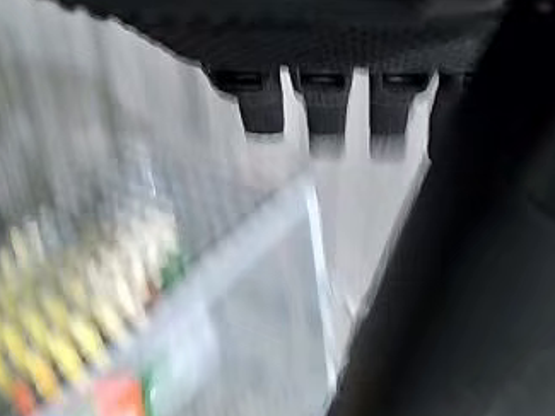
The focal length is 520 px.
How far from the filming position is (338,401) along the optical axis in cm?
7.5

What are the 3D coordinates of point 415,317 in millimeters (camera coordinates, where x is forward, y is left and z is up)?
(60, -16, -13)

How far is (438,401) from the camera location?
0.060m

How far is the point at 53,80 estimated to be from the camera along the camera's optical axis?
71.4 centimetres

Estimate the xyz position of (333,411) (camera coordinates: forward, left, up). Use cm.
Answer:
(7.8, -0.9, -3.1)

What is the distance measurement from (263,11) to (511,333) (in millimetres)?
46

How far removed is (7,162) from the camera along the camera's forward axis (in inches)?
28.43

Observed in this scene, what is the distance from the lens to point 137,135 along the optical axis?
2.637ft

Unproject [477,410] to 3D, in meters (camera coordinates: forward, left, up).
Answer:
(0.058, -0.024, -0.024)

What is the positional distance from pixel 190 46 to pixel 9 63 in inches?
27.00

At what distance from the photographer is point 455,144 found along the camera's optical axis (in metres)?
0.056

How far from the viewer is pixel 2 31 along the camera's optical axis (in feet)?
2.176

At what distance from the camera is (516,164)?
4.9 cm

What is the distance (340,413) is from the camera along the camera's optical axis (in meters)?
0.074

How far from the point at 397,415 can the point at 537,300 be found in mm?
24

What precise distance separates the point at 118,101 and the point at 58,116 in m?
0.078
